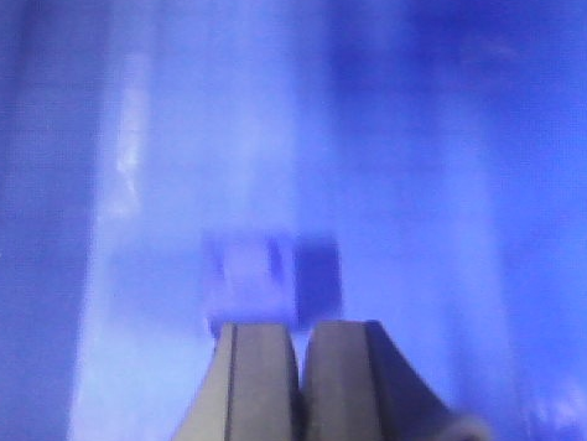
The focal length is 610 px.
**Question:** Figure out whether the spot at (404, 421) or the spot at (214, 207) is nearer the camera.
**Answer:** spot at (404, 421)

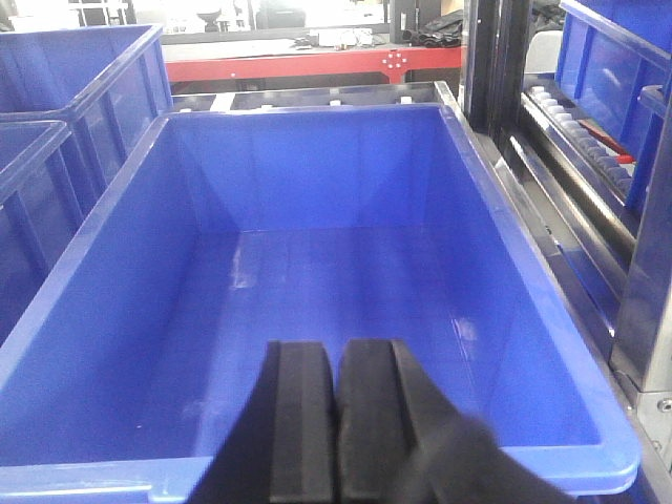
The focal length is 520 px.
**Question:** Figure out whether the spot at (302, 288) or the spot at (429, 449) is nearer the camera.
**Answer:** spot at (429, 449)

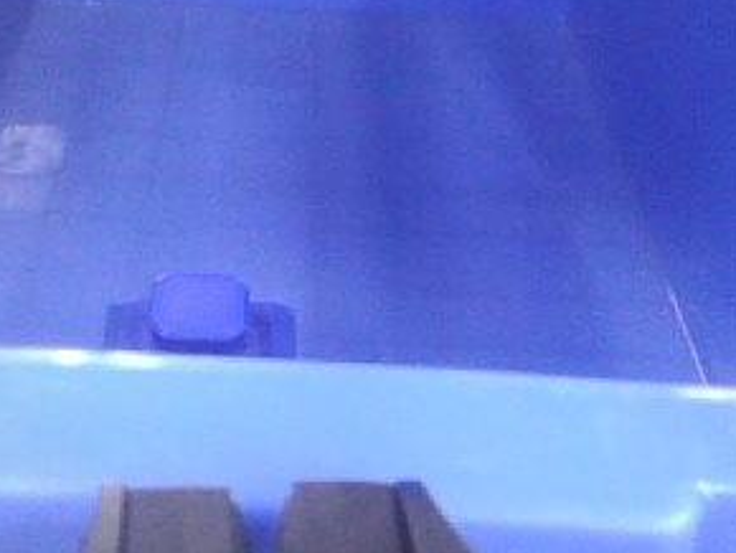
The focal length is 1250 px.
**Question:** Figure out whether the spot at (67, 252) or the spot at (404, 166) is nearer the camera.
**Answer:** spot at (67, 252)

